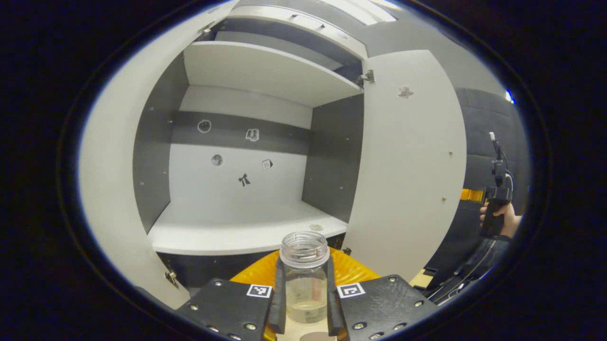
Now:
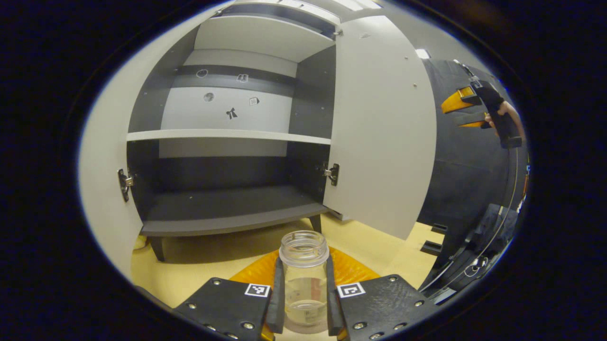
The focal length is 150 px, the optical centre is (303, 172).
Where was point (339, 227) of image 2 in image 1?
hidden
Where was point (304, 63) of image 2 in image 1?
[321, 110]
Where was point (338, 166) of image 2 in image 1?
[351, 250]
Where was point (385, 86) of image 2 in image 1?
[413, 192]
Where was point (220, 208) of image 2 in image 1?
hidden
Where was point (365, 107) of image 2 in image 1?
[387, 208]
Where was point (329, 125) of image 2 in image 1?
[347, 208]
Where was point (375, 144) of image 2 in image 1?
[387, 244]
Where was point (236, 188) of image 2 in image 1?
hidden
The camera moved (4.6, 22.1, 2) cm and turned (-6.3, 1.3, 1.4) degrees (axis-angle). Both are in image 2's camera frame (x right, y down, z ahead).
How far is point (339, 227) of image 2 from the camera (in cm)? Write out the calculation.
Match in image 1: hidden, so can't triangulate
Estimated depth ≈ 49.1 cm
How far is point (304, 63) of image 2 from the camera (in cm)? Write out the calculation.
Match in image 1: (321, 110)
Lens distortion: too large to triangulate
Estimated depth ≈ 49.1 cm
